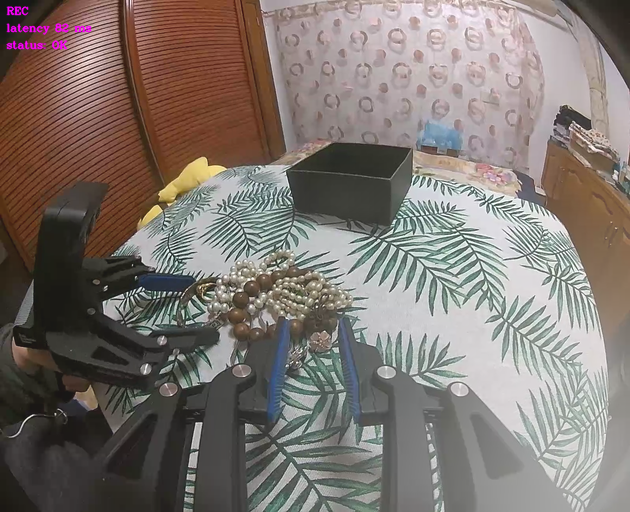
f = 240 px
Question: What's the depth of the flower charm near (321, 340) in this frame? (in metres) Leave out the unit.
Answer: 0.16

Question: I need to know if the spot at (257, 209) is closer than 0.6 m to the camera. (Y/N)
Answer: Y

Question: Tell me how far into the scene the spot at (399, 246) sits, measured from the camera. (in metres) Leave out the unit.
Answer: 0.23

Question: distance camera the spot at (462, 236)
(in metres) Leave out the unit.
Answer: 0.23

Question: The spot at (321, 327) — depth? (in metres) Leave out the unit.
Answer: 0.17

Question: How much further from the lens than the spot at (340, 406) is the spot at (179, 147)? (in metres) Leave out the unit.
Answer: 0.73

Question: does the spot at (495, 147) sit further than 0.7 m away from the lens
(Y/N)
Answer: Y

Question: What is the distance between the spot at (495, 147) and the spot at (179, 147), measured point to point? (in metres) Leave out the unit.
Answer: 2.17

